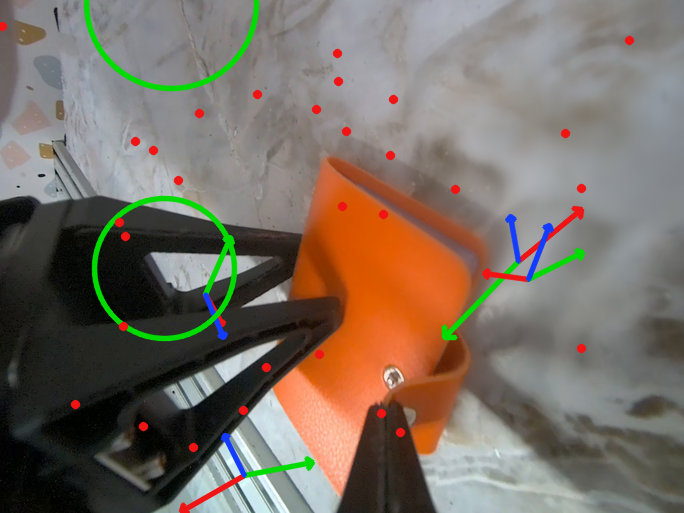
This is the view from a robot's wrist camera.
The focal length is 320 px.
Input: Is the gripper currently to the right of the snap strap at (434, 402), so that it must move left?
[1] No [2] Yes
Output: [1]
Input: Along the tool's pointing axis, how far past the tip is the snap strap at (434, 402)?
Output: 0.6 cm
